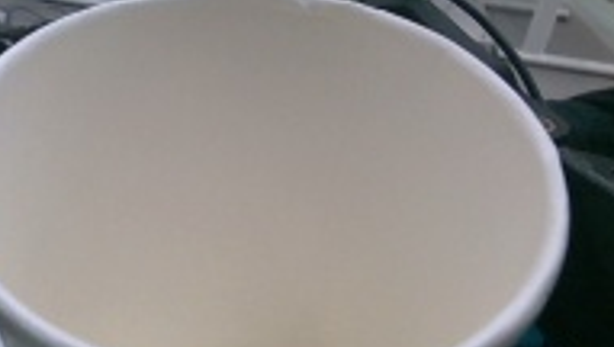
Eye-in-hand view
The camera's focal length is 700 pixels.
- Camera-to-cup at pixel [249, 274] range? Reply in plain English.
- 12.2 centimetres from the camera.
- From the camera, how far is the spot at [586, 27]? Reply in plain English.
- Estimated at 344.9 centimetres.
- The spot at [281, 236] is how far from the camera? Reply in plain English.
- Somewhere near 11.5 centimetres.
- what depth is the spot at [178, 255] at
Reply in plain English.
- It's 11.7 centimetres away.
